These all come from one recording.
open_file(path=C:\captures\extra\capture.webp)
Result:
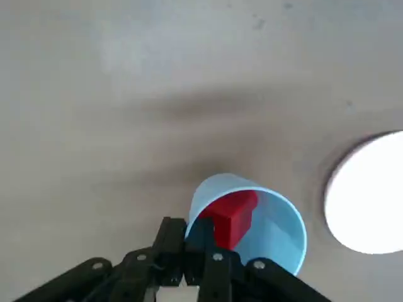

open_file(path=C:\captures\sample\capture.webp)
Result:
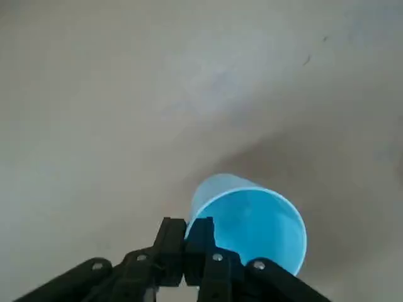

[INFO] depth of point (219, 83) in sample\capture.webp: 36.0 cm
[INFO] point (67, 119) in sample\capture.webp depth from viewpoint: 40.0 cm
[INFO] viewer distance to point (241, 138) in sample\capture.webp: 37.6 cm
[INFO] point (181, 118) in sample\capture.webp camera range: 37.9 cm
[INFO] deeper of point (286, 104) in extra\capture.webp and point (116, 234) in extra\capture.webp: point (116, 234) in extra\capture.webp
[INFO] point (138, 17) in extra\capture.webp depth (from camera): 25.5 cm
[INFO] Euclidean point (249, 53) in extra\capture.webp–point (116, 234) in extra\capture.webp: 29.4 cm
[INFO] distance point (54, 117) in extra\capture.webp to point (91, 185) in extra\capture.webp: 9.4 cm
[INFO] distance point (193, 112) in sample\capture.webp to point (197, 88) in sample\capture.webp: 3.7 cm
